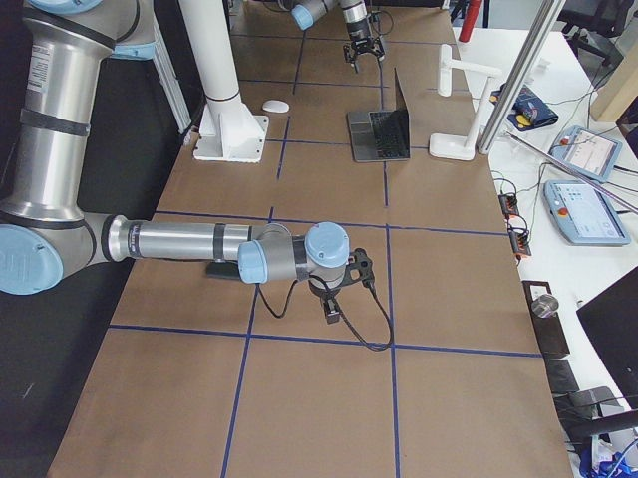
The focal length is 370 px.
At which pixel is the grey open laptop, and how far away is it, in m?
(385, 134), 1.499 m
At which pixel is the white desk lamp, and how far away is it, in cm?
(445, 146), 143.8 cm
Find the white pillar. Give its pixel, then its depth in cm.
(205, 21), 105.7 cm
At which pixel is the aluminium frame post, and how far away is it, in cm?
(546, 17), 102.1 cm
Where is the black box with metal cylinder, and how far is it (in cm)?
(543, 305), 108.5 cm
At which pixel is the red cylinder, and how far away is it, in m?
(469, 26), 2.055 m
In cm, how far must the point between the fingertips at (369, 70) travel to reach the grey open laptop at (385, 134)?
26.6
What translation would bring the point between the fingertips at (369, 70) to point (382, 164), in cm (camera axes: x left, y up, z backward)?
-5.9, -33.0, -7.1
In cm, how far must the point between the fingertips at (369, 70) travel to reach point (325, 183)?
44.0
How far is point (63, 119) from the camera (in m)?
0.551
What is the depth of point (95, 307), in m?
1.131
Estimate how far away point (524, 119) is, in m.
1.716
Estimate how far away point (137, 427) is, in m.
0.895
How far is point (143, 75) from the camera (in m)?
1.283
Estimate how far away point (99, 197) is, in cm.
109.2
